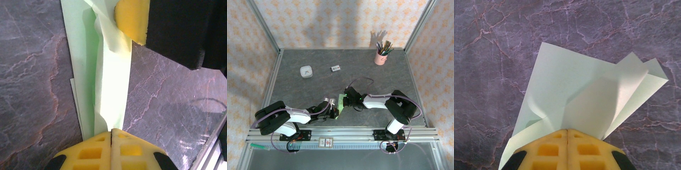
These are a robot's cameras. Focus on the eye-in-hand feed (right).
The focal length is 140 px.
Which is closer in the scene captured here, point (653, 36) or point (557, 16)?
point (653, 36)

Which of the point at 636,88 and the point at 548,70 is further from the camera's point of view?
the point at 548,70

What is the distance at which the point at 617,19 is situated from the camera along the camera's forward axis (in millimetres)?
85

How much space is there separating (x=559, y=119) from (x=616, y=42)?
2.45 inches

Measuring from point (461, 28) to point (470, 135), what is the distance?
0.355 feet

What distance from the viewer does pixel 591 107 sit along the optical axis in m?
0.087

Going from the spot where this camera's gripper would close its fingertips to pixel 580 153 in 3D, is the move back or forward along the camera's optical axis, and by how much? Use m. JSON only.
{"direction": "back", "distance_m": 0.022}

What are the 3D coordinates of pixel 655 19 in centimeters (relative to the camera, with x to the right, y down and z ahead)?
(4.9, -3.6, 7.7)

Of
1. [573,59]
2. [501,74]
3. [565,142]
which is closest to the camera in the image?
[565,142]

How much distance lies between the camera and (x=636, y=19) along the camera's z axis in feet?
0.264

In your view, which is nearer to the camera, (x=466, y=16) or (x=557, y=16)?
(x=557, y=16)

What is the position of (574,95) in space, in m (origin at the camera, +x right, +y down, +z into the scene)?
(0.004, 0.008, 0.092)

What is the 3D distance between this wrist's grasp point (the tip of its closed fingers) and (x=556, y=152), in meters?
0.022

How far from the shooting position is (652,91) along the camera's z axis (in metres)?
0.076

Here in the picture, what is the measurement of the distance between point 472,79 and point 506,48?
0.167ft

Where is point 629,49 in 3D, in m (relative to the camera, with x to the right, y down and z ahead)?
(0.036, -0.020, 0.082)

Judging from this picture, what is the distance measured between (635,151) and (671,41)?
6.4cm

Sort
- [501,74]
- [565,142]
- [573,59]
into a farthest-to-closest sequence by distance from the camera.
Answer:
[501,74], [573,59], [565,142]

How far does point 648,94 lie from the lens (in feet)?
0.252

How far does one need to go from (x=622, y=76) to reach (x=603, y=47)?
22 millimetres

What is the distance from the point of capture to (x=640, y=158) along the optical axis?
7.8cm

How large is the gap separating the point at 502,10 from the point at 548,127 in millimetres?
108

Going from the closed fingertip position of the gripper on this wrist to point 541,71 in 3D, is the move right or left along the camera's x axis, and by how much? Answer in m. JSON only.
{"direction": "left", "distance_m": 0.021}

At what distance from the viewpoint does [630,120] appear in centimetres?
8.0

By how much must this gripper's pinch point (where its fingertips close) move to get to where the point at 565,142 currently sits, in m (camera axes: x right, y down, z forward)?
(-0.002, -0.005, -0.022)

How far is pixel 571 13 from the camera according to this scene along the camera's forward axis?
0.096m

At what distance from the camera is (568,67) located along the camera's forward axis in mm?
95
